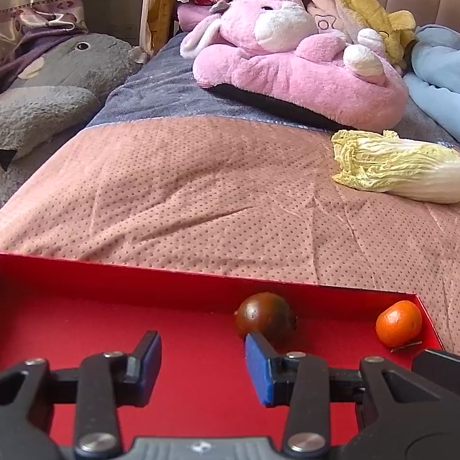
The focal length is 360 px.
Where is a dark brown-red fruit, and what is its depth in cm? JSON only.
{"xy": [265, 319], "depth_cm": 21.8}
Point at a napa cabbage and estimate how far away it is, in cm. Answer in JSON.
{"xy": [404, 174], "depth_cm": 38.2}
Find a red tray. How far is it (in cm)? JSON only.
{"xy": [82, 322], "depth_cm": 22.8}
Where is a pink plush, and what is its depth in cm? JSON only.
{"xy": [294, 68], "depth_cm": 47.2}
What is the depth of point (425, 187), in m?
0.386
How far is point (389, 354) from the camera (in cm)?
24.1
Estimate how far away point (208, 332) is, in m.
0.238
